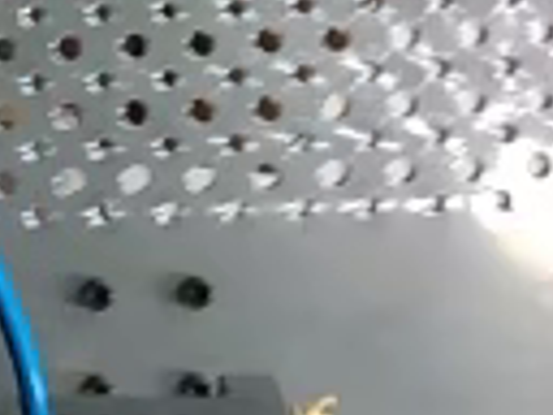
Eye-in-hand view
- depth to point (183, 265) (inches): 15.6
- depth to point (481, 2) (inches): 16.0
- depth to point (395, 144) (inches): 15.9
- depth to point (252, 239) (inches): 15.7
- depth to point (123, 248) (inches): 15.5
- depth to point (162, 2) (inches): 15.4
